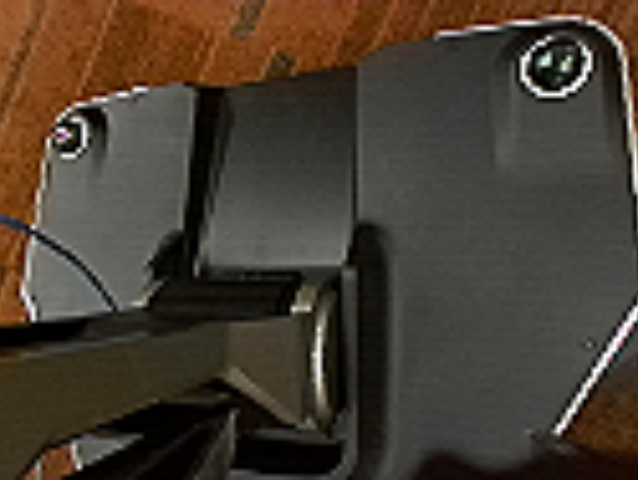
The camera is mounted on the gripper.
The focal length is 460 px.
Q1. Depth reading at point [477, 426]? Use metres. Leave out the unit.
A1. 0.381

Q2. whether point [227, 186] is farther from the viewer than point [625, 171]
A2. Yes.

Q3. Camera-to-point [99, 28] range? Use metres. Leave out the unit.
A3. 0.933

Q4. So how far is point [528, 140] from point [99, 28]? Use metres. Leave out the unit.
A4. 0.894

